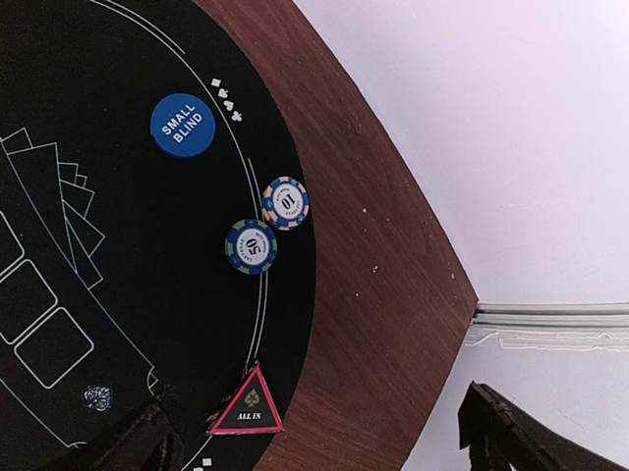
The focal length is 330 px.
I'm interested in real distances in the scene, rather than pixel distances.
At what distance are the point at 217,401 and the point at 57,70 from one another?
0.846 feet

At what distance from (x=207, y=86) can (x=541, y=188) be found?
0.35m

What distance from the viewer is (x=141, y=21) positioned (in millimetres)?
194

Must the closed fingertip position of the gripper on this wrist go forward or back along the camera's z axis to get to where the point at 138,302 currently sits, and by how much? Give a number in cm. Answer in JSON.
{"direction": "forward", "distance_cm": 9.5}

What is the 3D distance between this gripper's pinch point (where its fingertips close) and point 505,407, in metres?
0.05

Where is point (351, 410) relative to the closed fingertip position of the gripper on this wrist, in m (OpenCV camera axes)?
(0.030, 0.119, 0.201)

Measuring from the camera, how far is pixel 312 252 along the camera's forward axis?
278mm

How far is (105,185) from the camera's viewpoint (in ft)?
0.59

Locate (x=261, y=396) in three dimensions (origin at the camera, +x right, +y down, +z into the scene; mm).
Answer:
(-42, 120, 223)

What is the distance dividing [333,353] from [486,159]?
25.9 cm

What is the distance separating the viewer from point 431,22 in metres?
0.26

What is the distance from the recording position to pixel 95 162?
0.577ft

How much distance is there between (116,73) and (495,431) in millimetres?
275

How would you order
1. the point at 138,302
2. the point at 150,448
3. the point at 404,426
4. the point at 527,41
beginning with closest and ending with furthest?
1. the point at 150,448
2. the point at 138,302
3. the point at 527,41
4. the point at 404,426

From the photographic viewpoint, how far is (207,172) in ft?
0.74

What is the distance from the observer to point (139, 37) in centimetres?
19.4

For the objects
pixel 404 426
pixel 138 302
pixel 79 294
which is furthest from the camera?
pixel 404 426

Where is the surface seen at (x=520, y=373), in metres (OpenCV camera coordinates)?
(0.294, 0.206, 0.398)

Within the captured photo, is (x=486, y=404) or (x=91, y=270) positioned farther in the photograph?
(x=91, y=270)

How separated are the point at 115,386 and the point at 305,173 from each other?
222mm

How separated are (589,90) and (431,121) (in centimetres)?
17.2

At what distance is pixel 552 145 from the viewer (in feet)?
0.90

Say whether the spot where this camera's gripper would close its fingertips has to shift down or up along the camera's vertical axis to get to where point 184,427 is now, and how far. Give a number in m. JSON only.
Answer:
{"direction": "down", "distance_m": 0.081}

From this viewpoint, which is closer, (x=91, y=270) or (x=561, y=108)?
(x=91, y=270)

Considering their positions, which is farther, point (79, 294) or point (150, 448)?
point (79, 294)

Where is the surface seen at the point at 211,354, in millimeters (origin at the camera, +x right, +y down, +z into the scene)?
(-75, 85, 215)

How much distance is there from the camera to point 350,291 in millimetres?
305
